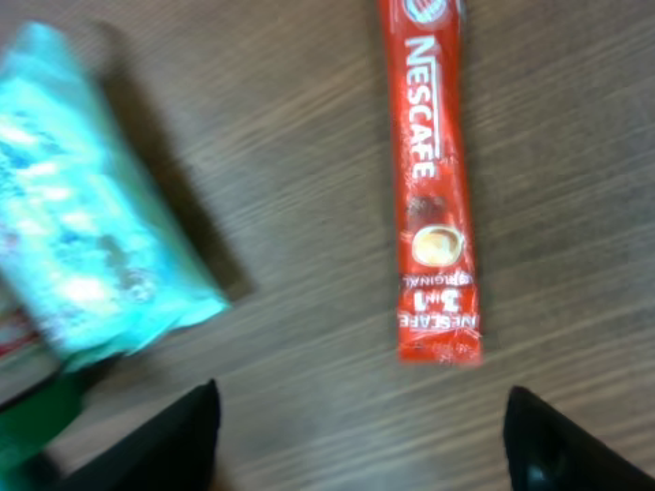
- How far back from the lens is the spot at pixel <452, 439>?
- 19.0 cm.
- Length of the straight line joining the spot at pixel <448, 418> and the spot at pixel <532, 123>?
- 12.5 cm.
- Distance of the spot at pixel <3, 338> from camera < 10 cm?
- No.
